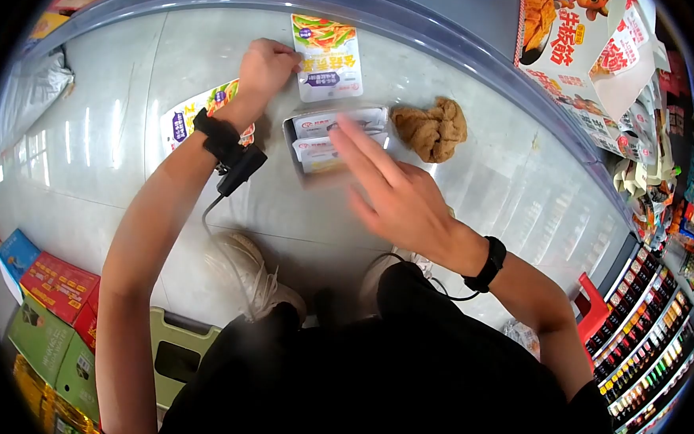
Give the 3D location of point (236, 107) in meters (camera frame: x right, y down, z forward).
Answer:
(-0.115, -0.114, 0.217)

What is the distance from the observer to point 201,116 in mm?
203

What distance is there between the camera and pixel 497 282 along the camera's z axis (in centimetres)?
24.6

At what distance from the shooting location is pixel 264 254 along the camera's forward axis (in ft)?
1.541

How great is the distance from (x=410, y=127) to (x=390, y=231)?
20.0 cm

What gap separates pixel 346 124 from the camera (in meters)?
0.223

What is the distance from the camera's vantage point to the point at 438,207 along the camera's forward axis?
24.7 centimetres

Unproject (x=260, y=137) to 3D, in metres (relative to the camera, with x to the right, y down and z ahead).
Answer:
(-0.140, -0.127, 0.359)

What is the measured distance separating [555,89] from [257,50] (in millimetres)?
365

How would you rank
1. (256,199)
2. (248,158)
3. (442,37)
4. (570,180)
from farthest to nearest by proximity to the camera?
(570,180) > (256,199) > (248,158) > (442,37)

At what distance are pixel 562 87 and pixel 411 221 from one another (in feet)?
0.794

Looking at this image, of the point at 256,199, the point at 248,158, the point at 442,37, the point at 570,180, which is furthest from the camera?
the point at 570,180

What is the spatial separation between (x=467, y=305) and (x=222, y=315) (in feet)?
2.419

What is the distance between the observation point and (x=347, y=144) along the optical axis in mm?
222

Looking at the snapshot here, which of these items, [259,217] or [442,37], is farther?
[259,217]

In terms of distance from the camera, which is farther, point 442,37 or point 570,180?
point 570,180

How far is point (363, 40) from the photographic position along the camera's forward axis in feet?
1.019

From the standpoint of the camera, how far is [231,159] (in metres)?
0.246

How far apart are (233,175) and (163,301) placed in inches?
19.82

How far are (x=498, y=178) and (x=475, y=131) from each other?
132 mm

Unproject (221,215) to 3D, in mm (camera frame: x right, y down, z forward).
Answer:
(-232, -4, 410)

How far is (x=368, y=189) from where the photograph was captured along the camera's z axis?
8.84 inches

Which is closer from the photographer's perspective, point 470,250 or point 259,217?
point 470,250
